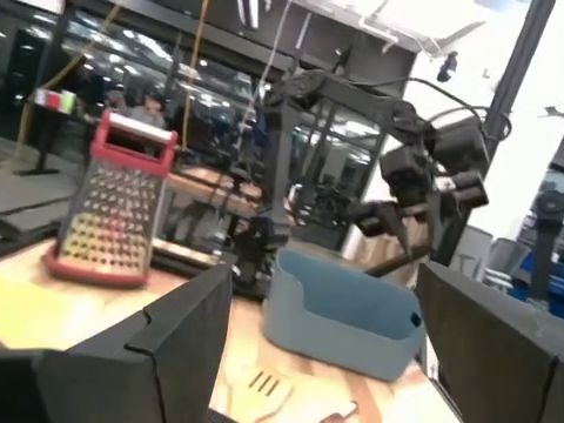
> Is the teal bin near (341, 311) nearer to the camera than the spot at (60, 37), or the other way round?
Should be the teal bin near (341, 311).
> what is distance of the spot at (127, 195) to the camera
I'd say 59.3 centimeters.
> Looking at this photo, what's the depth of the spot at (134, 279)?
The camera is 61.3 centimeters from the spot at (134, 279).
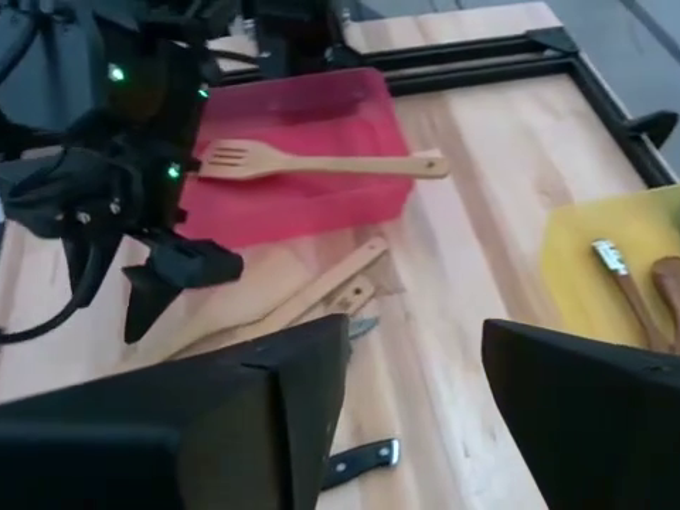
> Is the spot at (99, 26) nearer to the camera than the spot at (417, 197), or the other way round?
Should be the spot at (99, 26).
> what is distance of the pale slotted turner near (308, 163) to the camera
I'd say 51.1 centimeters.
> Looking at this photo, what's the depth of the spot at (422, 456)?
The camera is 38.0 centimeters from the spot at (422, 456).
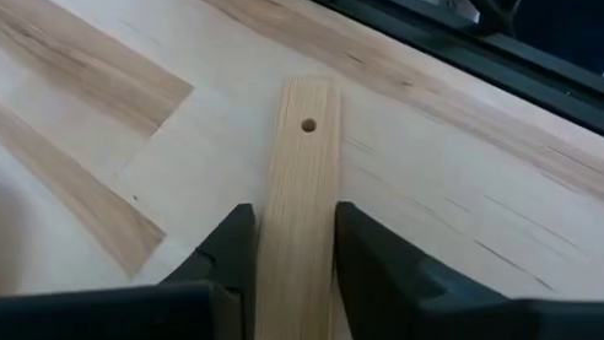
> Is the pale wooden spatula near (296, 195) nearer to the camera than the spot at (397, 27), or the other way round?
Should be the pale wooden spatula near (296, 195).
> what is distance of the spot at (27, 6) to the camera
I'd say 13.7 centimeters.
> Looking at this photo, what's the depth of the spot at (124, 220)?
The camera is 10.8 centimeters from the spot at (124, 220).
